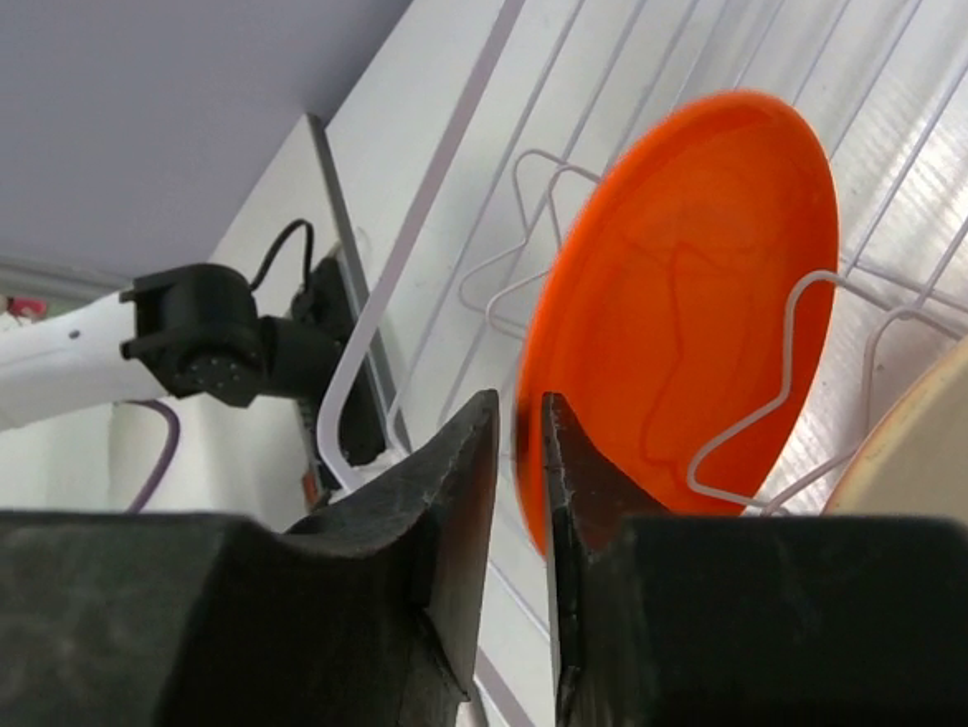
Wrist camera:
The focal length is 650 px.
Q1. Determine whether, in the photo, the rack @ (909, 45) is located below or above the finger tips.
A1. Above.

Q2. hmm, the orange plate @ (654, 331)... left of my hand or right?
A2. Right.

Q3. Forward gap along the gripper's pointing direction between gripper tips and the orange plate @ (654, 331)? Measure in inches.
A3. Roughly 1.5 in.

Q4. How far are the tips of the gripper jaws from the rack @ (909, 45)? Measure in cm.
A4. Roughly 24.4 cm.

